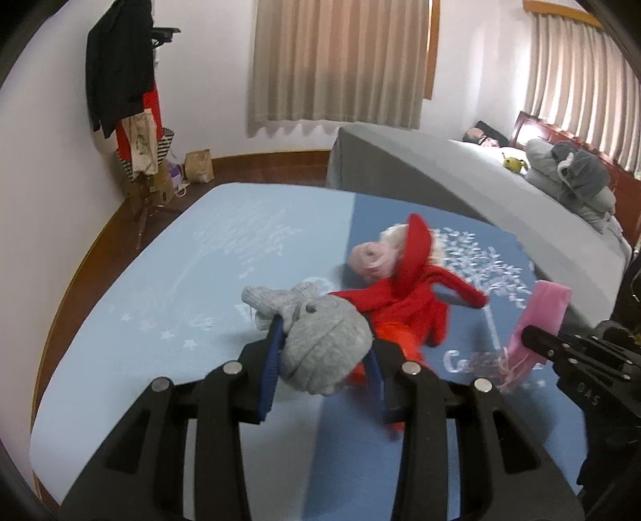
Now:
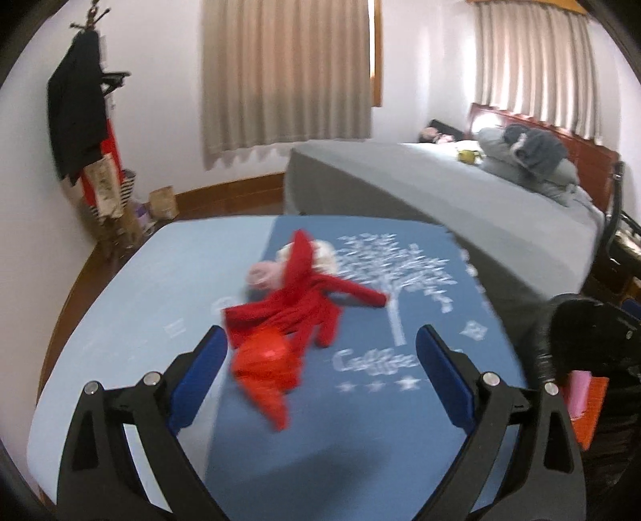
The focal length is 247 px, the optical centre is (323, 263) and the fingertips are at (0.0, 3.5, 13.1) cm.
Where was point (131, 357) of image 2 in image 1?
[191, 338]
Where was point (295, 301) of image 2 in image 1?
[407, 293]
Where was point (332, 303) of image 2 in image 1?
[438, 299]
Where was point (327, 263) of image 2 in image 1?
[438, 255]
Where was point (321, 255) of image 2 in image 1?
[436, 246]
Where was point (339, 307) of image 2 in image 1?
[446, 305]
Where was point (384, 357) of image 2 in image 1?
[486, 360]
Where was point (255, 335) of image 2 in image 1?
[384, 329]
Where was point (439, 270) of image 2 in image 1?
[516, 278]
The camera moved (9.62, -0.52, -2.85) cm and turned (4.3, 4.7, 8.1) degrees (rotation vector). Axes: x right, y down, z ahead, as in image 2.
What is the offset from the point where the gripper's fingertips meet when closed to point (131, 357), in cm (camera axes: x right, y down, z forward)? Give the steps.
Same point in image 1: (191, 338)
Lens distortion: too large to triangulate
Depth: about 20.1 cm
Right of the camera: about -21.7 cm
Down from the camera: about 10.6 cm
Offset = (right, down, depth) - fingertips = (-21.7, 10.6, 20.1) - (0.0, 3.5, 13.1) = (-21.7, 7.1, 7.0) cm
Would the fingertips close on that exact spot? no
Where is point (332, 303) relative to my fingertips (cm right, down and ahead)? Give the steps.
Same point in image 1: (438, 299)
Lens distortion: too large to triangulate
Depth: about 27.1 cm
Right of the camera = (x - centre x) * depth / focal length = (332 - 323) * 27.1 / 247 = 1.0 cm
Down from the camera = (y - centre y) * depth / focal length = (303 - 263) * 27.1 / 247 = 4.4 cm
Offset = (right, down, depth) - fingertips = (1.0, 4.4, 27.1) - (0.0, 3.5, 13.1) = (1.0, 0.9, 14.0) cm
Would the fingertips close on that exact spot? no
